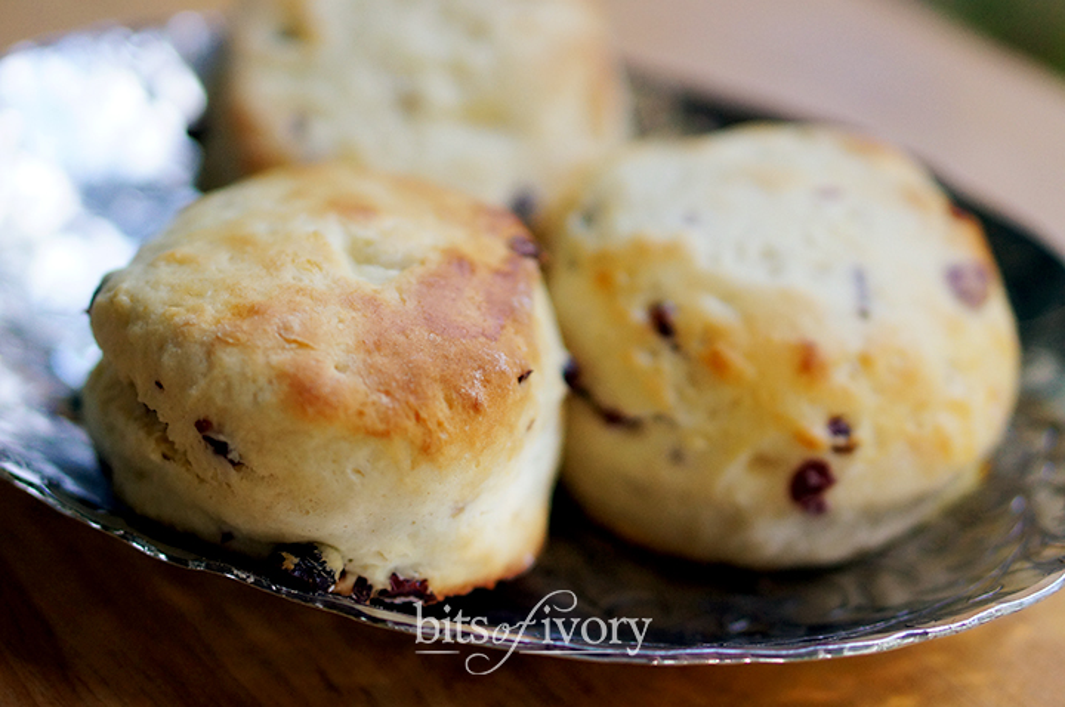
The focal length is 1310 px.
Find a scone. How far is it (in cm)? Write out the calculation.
Location: (337, 377)
Opposite edges: (93, 311), (559, 444)
Span in the image = sqrt((559 - 93)^2 + (444 - 311)^2) = 485 px
Physical span ≈ 6.1 cm
Distance from the camera = focal length * physical span / span in the image = 1310 * 6.1 / 485 = 16.5 cm
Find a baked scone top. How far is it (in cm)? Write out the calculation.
Location: (777, 342)
Opposite edges: (550, 280), (1012, 408)
Span in the image = sqrt((1012 - 550)^2 + (408 - 280)^2) = 479 px
Physical span ≈ 7.2 cm
Distance from the camera = focal length * physical span / span in the image = 1310 * 7.2 / 479 = 19.7 cm
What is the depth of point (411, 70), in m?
0.23
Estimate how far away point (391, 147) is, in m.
0.22
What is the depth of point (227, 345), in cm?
15.8
